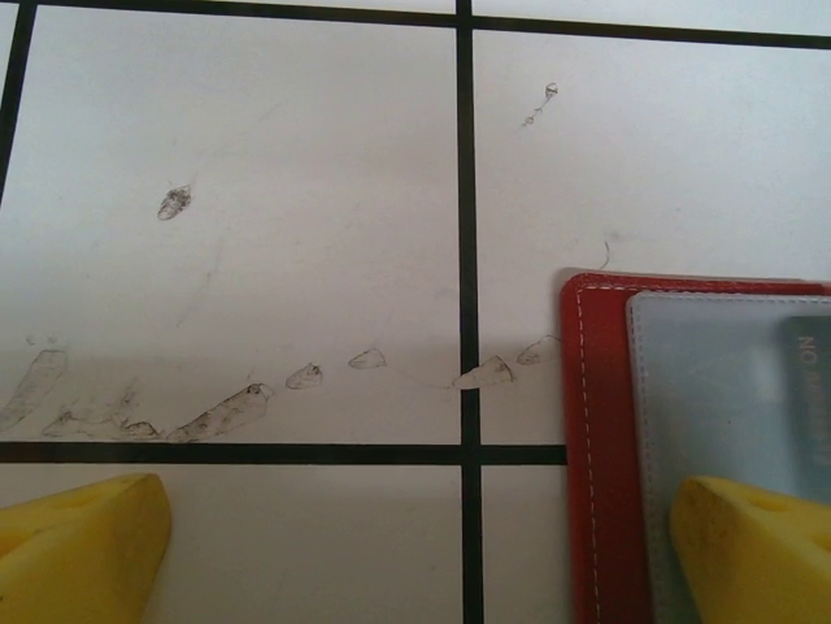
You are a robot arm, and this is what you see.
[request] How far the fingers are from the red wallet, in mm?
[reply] About 39 millimeters.
